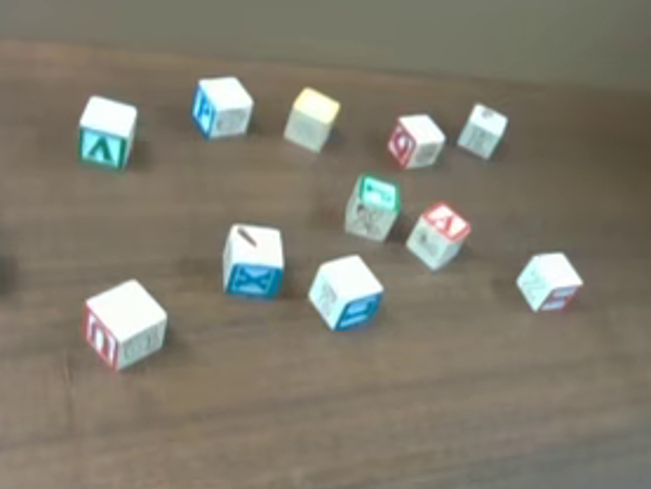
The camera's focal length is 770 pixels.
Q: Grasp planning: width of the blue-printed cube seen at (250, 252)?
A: 34 mm
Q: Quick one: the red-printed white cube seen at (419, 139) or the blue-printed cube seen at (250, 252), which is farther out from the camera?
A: the red-printed white cube
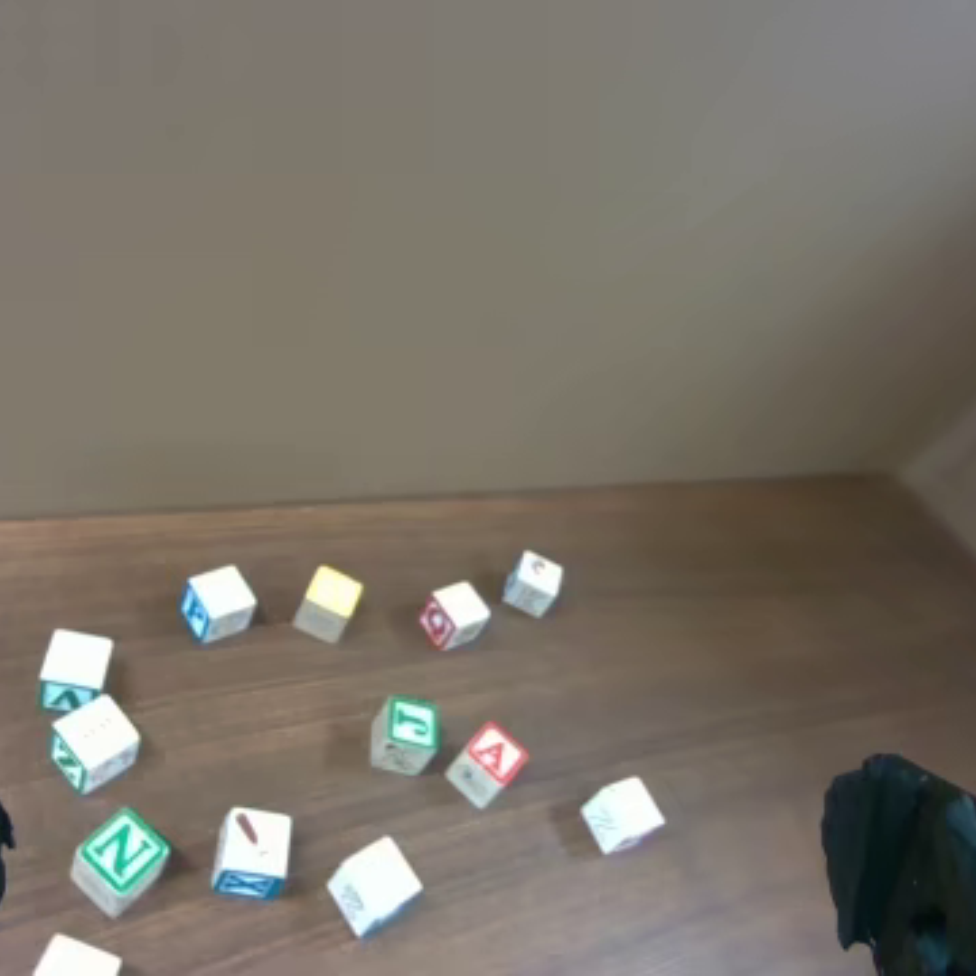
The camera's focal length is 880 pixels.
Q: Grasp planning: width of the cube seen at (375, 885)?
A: 39 mm
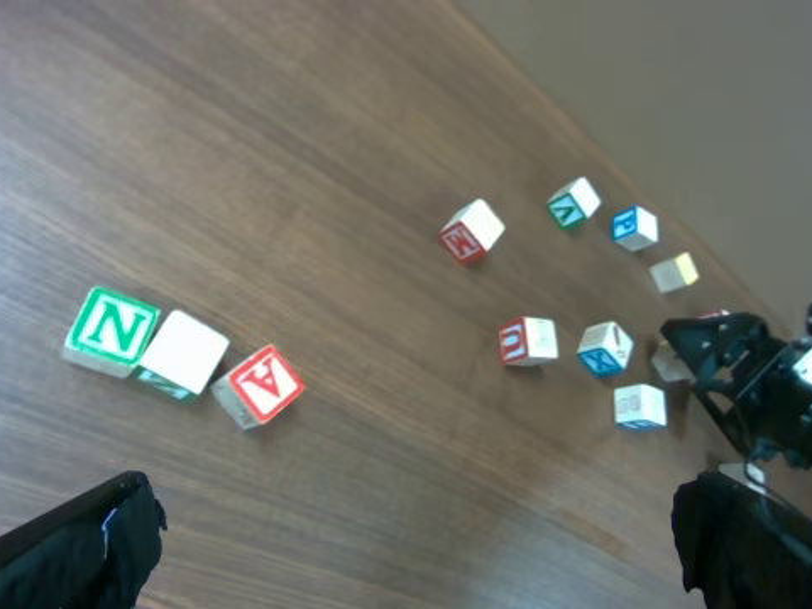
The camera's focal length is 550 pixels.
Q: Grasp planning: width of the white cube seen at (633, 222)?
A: 41 mm
